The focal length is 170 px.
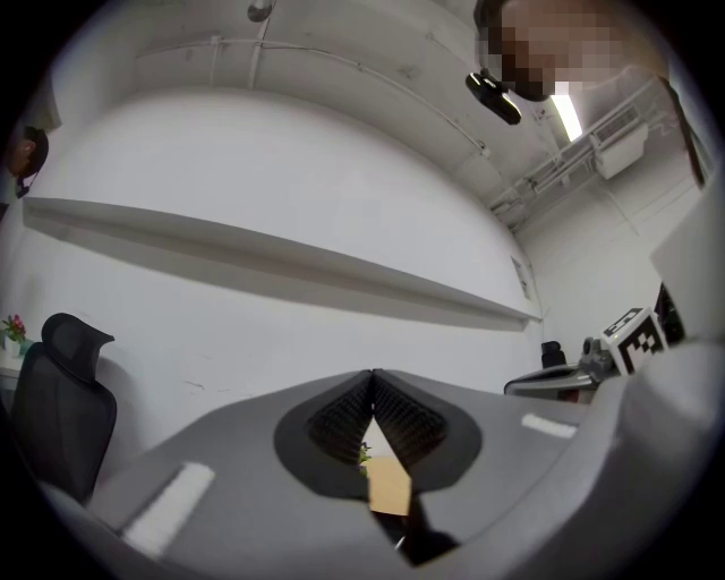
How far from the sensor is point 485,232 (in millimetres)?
1488

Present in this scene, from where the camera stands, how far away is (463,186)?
182.6 cm

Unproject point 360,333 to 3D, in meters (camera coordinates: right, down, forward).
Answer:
(-0.015, 0.191, 0.711)

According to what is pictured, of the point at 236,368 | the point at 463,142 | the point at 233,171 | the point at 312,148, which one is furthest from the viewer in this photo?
the point at 463,142

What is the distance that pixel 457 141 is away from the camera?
131.2cm

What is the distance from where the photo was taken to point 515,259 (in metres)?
1.829

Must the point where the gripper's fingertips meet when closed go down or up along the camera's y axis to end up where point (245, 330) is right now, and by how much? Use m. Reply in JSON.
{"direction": "down", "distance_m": 0.091}

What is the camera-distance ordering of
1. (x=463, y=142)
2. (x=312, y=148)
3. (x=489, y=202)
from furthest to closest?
(x=489, y=202) > (x=463, y=142) > (x=312, y=148)

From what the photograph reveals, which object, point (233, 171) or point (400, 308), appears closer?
point (233, 171)

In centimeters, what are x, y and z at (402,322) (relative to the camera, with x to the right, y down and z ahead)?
(19.2, 16.8, 83.2)

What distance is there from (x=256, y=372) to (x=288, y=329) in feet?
0.612

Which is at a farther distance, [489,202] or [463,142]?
[489,202]

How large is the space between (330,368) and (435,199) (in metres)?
1.314

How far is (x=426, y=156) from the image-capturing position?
60.54 inches

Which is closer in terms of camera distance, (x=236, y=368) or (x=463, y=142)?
(x=236, y=368)

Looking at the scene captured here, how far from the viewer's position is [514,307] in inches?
48.51

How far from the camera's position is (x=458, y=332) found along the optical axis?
3.295 ft

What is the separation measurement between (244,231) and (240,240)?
2.62 inches

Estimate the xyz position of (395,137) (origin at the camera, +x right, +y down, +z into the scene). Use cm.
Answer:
(31.9, -153.2, 137.8)

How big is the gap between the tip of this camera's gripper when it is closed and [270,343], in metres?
0.563

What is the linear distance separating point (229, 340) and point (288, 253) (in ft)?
1.225

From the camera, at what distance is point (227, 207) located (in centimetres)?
45.6

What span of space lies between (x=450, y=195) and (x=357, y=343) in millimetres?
1547

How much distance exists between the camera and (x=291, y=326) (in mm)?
596

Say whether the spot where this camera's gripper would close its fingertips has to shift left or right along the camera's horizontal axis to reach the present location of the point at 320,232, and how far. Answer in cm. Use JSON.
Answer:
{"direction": "left", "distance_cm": 16.7}

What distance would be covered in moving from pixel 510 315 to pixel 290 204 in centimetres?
201.8

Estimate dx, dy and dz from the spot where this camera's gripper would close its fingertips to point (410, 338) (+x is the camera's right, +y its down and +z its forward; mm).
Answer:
(224, 194, 710)
